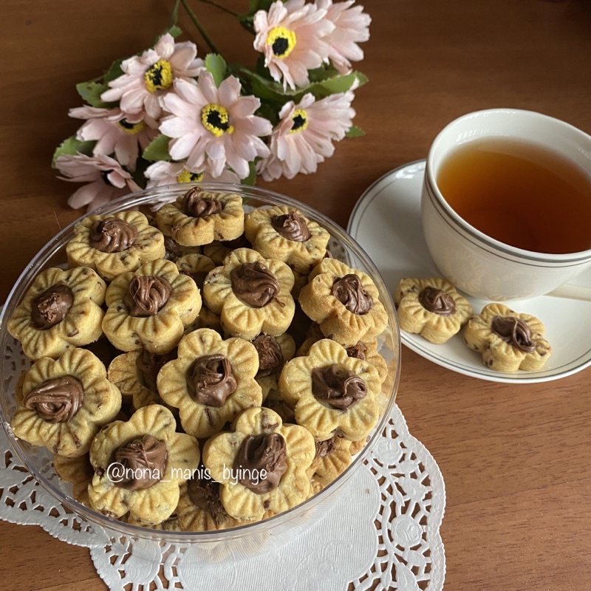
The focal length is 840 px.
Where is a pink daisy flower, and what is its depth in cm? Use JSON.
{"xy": [213, 126], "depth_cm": 37.9}
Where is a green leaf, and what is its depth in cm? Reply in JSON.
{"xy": [335, 84], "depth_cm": 40.7}
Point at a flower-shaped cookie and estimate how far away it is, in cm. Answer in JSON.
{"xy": [141, 466], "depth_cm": 28.5}
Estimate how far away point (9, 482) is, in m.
0.336
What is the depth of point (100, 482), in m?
0.289
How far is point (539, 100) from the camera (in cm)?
48.7
